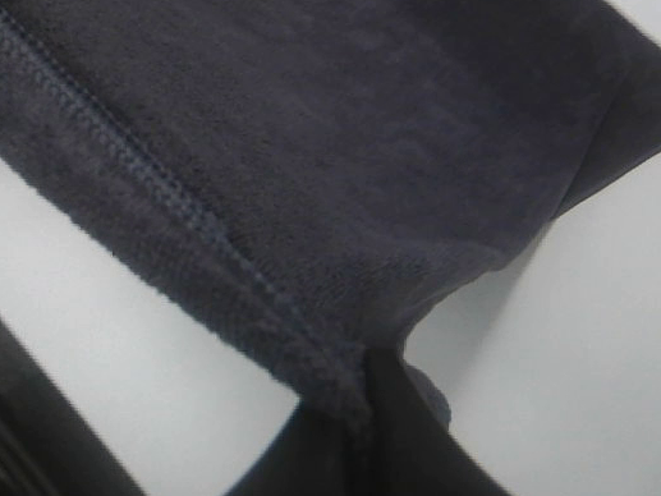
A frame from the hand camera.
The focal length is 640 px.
> Give an estimate of the distance between point (60, 412) and point (486, 396). I need it in inches. Just the number.
9.6
> Of point (508, 343) and point (427, 462), which has the smaller depth?
point (427, 462)
> Distance of point (212, 474) from the lens (inches)? Just the number.
14.2
> Let me know the depth of point (60, 412). I need it in inches. Just the number.
14.4
> At what distance from the camera does point (486, 396) appear (inches)? Just the number.
15.2
> How far off is point (138, 465) from whoever took this picture (inches)? Just the number.
14.1
> From the viewpoint of this shot, is point (629, 362) under 40 inches away? True or false?
true
> Point (427, 462) is how far from point (508, 343) (inches)? Just the number.
13.2
